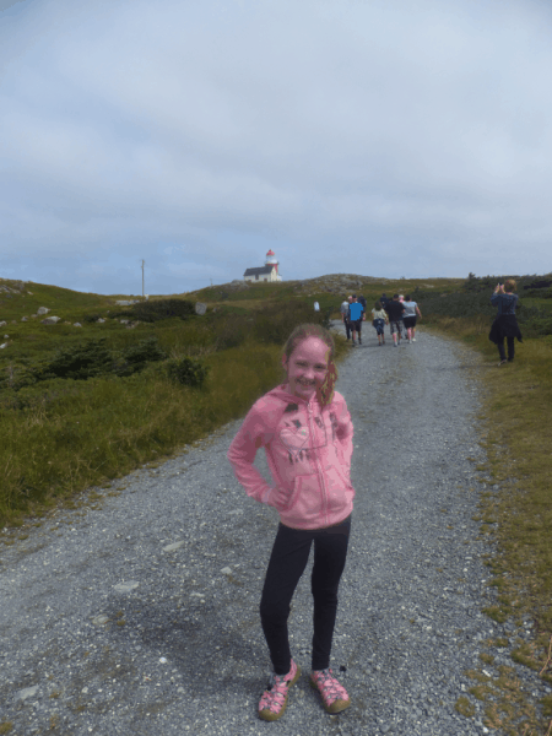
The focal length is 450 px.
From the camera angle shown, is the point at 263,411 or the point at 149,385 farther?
the point at 149,385

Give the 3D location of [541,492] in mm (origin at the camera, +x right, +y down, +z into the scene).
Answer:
(2962, 1389, 5070)

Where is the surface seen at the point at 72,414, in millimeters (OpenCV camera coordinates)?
(-3914, 887, 8766)

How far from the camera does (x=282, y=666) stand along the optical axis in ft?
8.57

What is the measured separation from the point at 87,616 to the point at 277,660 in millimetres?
1737

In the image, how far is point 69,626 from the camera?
3.39 metres

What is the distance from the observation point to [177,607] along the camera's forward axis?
359 cm

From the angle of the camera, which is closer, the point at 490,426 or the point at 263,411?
the point at 263,411

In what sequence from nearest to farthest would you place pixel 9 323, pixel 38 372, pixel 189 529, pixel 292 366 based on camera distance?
pixel 292 366 → pixel 189 529 → pixel 38 372 → pixel 9 323

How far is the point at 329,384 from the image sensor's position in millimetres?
2504

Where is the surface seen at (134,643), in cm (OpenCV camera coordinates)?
(-99, 192, 317)

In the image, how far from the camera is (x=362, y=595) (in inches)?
144

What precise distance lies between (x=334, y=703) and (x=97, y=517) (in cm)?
378

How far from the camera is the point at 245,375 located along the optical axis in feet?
39.1

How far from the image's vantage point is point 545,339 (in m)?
16.3

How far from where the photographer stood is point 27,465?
241 inches

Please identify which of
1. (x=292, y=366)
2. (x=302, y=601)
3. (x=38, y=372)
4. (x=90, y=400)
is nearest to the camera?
(x=292, y=366)

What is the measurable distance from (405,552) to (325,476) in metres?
2.39

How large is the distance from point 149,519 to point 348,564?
2.43 m

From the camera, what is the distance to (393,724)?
251 centimetres

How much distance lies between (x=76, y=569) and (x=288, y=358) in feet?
10.6

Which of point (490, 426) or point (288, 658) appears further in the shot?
point (490, 426)

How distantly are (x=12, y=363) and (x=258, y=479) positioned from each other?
14725mm
